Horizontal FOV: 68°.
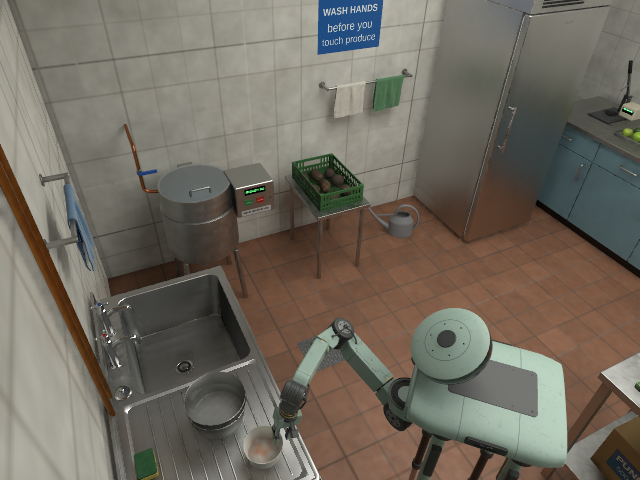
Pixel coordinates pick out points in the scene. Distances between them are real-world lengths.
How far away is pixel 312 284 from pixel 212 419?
6.350ft

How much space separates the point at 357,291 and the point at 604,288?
1.925 metres

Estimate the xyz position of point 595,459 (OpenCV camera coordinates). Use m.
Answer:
(1.372, 1.093, 2.359)

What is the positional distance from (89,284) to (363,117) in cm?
238.8

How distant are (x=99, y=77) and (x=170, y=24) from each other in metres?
0.521

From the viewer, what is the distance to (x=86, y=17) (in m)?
2.586

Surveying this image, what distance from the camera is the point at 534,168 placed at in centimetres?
382.6

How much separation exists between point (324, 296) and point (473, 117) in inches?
68.71

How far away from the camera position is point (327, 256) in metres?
3.889

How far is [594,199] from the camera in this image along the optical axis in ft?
12.749

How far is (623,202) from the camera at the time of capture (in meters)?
3.666

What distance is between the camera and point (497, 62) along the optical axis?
10.533 feet

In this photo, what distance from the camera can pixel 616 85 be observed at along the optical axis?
4.197 m

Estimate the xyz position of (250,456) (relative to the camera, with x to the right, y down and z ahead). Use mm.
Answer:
(-247, 770, 1684)

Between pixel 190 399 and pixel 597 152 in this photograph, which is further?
pixel 597 152

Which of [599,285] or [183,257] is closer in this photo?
[183,257]

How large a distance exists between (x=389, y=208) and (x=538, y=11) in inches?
79.31

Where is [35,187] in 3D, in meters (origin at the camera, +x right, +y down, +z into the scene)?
(-1.009, -0.186, 1.681)

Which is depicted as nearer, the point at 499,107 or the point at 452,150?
the point at 499,107

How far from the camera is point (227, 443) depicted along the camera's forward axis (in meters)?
1.724

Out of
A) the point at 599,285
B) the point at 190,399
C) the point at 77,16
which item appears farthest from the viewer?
the point at 599,285

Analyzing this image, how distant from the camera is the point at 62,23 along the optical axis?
8.381 feet

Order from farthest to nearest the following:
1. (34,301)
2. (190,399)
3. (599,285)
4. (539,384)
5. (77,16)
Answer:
(599,285) > (77,16) > (190,399) > (539,384) > (34,301)
